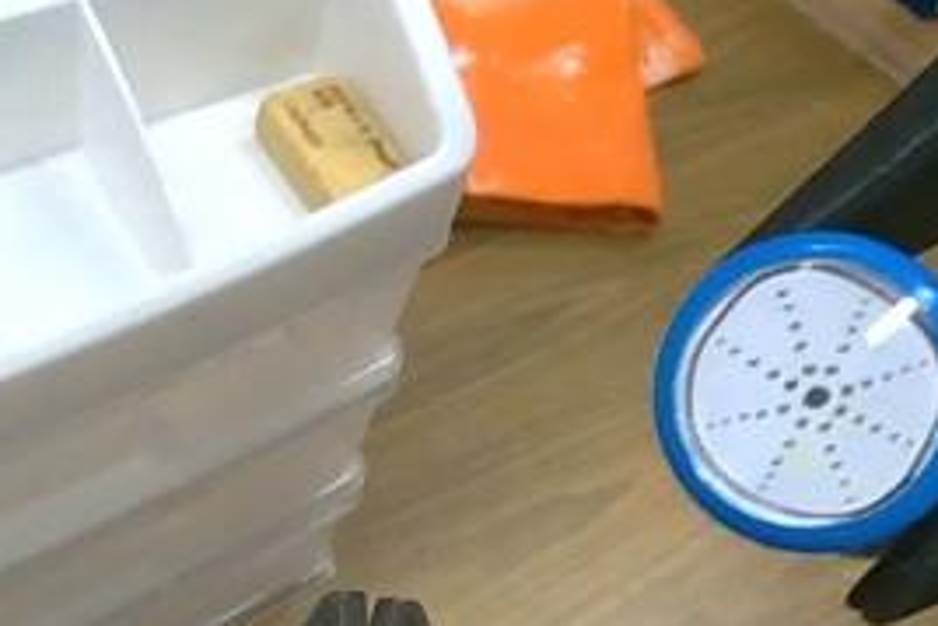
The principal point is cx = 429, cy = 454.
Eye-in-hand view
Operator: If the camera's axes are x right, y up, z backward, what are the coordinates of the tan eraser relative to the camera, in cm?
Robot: (-2.4, 7.1, -30.9)
